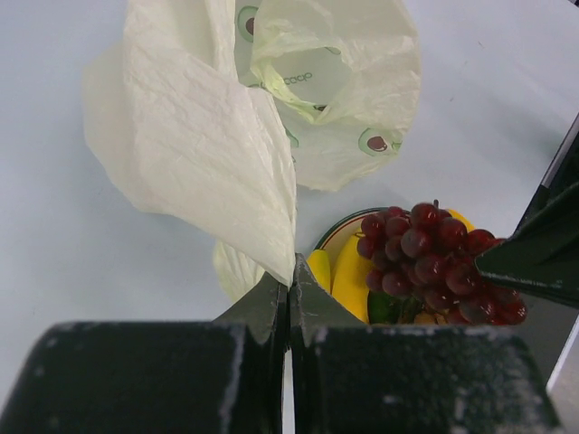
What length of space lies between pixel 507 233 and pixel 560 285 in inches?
12.33

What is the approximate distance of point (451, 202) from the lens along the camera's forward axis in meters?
0.441

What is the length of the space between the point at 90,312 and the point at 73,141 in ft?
0.624

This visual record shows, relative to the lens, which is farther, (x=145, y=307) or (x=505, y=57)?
(x=505, y=57)

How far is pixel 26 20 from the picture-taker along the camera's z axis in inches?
16.16

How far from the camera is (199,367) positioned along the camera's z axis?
0.102 ft

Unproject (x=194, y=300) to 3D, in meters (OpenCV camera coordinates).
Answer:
(-0.104, 0.092, 0.378)

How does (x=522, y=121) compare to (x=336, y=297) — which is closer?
(x=336, y=297)

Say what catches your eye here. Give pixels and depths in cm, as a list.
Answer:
- plate (335, 228): 39.1 cm

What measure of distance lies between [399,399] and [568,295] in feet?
0.611

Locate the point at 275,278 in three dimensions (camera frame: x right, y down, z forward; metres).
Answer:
(-0.005, 0.020, 0.113)

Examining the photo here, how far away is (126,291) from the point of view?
14.57 inches

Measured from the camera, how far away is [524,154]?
470 millimetres

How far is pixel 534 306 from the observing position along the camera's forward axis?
0.424m

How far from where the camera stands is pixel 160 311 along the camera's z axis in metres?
0.371

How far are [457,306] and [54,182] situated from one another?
0.410 metres

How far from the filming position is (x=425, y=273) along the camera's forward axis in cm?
23.5

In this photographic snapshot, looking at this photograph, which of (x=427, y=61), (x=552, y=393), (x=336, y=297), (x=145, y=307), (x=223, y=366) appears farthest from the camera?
(x=427, y=61)
